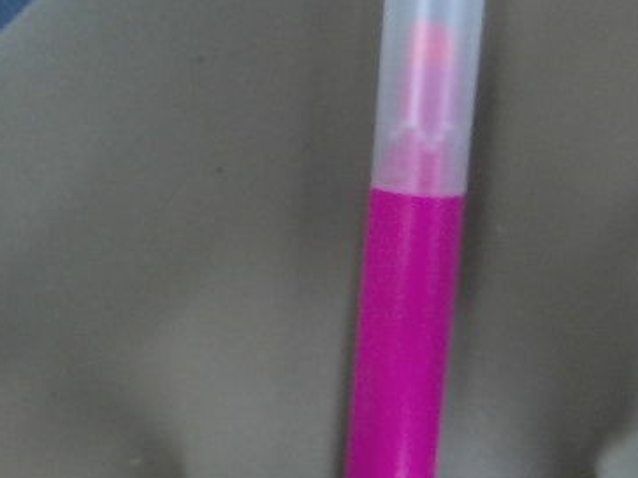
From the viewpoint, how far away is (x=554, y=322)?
0.470ft

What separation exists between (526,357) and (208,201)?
6.2 cm

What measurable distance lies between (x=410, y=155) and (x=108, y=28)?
0.06 metres

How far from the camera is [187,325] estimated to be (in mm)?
145

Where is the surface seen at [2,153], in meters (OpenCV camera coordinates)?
(-0.054, -0.015, 0.140)

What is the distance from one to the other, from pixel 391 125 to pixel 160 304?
5.1 centimetres

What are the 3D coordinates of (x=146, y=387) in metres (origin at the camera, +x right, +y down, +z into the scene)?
(-0.031, 0.027, 0.147)

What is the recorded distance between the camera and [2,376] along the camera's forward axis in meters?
0.15

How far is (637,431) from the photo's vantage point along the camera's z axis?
0.480 feet

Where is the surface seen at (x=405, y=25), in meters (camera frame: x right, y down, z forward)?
(0.014, -0.034, 0.130)

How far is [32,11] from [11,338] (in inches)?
2.25

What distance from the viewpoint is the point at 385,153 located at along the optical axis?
0.13 metres

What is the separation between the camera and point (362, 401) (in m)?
0.14

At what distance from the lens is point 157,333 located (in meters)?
0.14

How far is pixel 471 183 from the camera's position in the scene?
14.0 cm

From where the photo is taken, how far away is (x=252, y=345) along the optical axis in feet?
0.48
